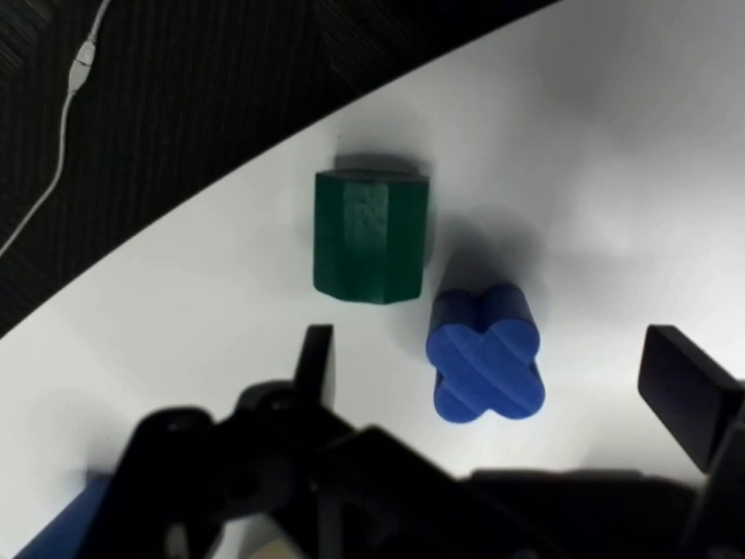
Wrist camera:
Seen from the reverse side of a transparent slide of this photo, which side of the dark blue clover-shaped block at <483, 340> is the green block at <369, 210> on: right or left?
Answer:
right
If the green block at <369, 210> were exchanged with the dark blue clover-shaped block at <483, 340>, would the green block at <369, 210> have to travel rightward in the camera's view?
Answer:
yes
